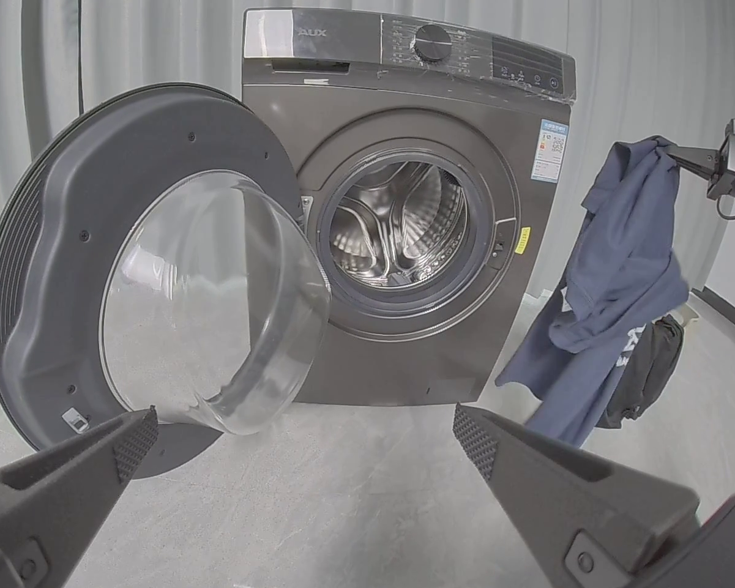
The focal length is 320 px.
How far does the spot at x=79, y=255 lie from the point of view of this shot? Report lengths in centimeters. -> 16.0
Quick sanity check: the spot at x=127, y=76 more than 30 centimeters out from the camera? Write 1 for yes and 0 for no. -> 1
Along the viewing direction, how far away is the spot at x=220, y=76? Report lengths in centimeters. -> 76.1
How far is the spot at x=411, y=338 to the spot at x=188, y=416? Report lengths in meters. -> 0.521
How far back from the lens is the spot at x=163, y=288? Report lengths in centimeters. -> 21.7
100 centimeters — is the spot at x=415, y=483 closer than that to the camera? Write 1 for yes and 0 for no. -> 1
